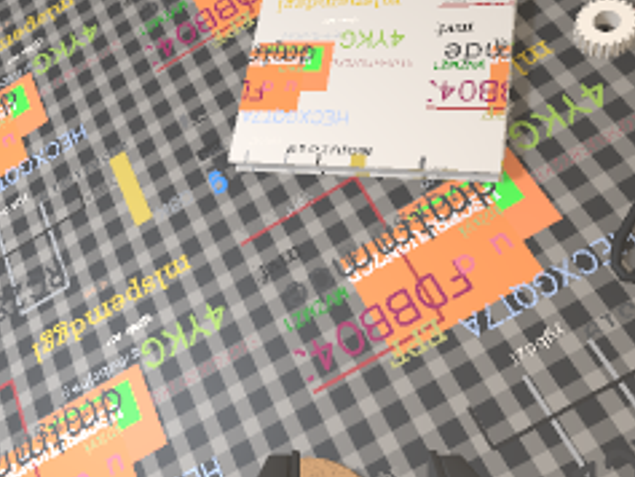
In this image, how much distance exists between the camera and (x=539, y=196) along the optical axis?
36.9 cm

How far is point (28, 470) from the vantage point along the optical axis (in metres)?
0.394

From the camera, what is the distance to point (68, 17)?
504 millimetres

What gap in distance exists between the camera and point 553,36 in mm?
396

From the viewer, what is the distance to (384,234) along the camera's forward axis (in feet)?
1.261

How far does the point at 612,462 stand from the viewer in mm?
322

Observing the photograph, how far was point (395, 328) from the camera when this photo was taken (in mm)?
366

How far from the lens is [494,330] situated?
353mm

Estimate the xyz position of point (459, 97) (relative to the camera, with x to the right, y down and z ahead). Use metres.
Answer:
(0.081, -0.082, 0.383)

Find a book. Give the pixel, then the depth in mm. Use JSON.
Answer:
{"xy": [389, 17], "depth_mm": 412}

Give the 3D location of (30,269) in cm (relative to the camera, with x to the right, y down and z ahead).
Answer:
(-19.4, 2.0, 43.9)
